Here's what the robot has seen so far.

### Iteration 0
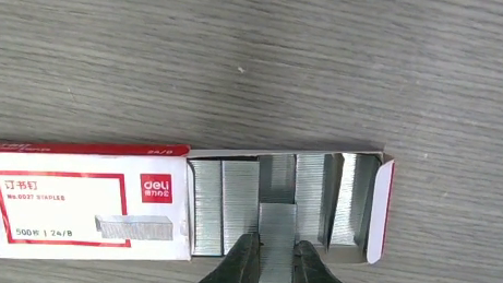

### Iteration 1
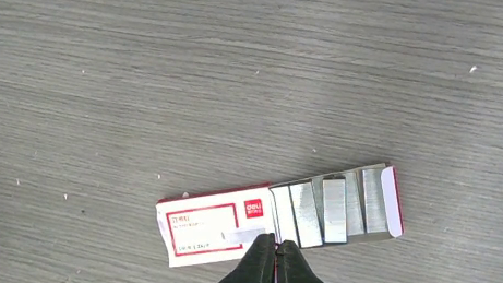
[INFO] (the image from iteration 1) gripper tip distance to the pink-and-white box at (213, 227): 10.1 centimetres
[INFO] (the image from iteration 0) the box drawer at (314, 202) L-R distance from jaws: 1.4 centimetres to the right
